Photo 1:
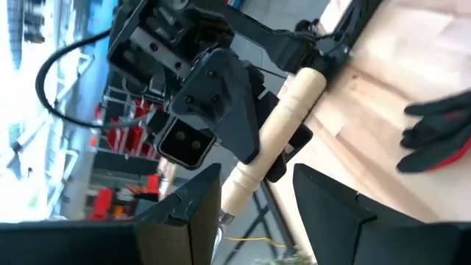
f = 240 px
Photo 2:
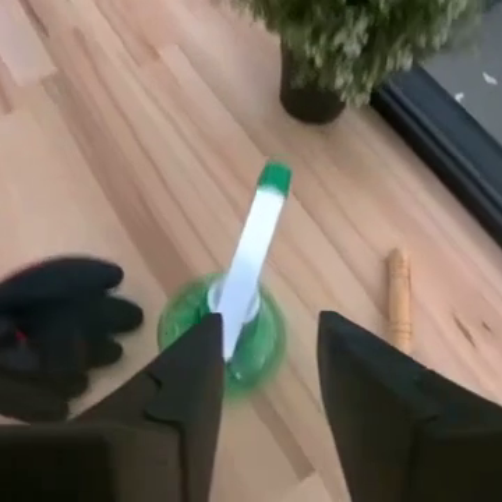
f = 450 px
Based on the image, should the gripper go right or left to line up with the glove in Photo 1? right
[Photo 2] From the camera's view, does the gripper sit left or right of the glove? right
